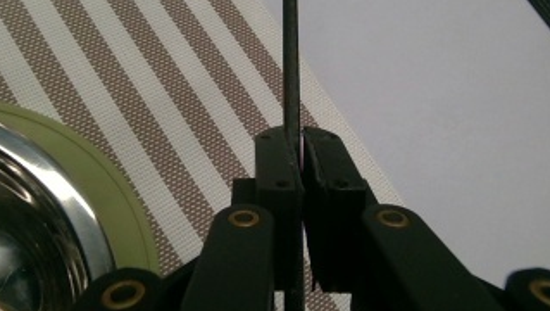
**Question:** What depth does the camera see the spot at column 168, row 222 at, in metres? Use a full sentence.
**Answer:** The spot at column 168, row 222 has a depth from the camera of 0.158 m.

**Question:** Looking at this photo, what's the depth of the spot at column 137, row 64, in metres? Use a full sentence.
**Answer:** The camera sees the spot at column 137, row 64 at a depth of 0.171 m.

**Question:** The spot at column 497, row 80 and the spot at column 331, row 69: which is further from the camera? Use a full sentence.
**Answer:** Depth comparison of the spot at column 497, row 80 and the spot at column 331, row 69: the farther is the spot at column 497, row 80.

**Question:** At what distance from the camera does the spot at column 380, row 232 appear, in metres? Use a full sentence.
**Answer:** Along the camera's viewing axis, the spot at column 380, row 232 is 0.069 m out.

